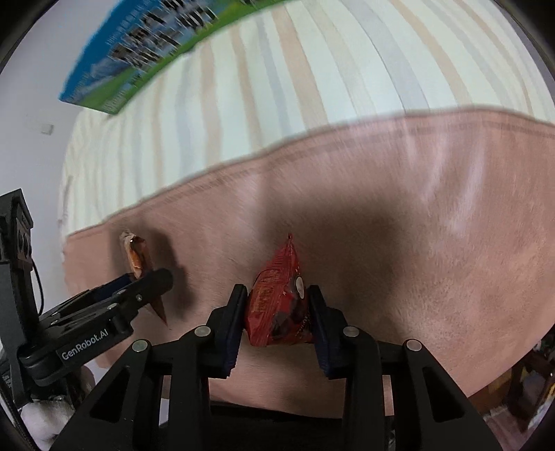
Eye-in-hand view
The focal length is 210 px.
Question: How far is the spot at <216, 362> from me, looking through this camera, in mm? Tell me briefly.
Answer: The spot at <216, 362> lies at roughly 64 mm from the camera.

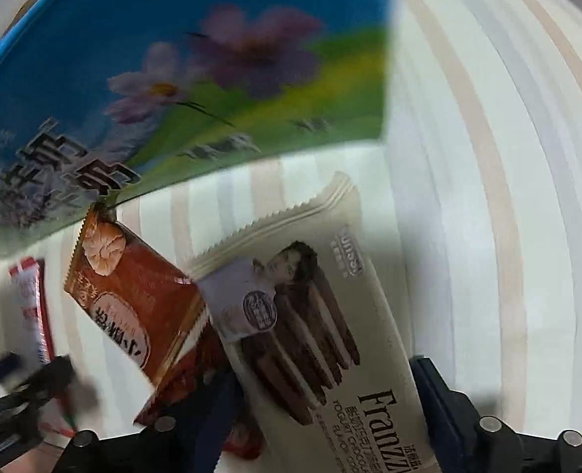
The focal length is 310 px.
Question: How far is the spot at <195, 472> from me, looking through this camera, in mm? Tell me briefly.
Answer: The spot at <195, 472> lies at roughly 57 mm from the camera.

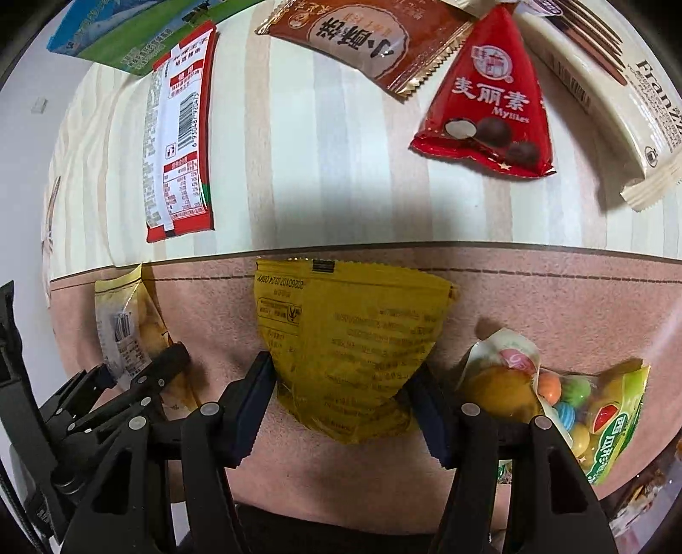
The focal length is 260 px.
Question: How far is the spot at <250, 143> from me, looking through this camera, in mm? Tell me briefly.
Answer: The spot at <250, 143> lies at roughly 97 mm from the camera.

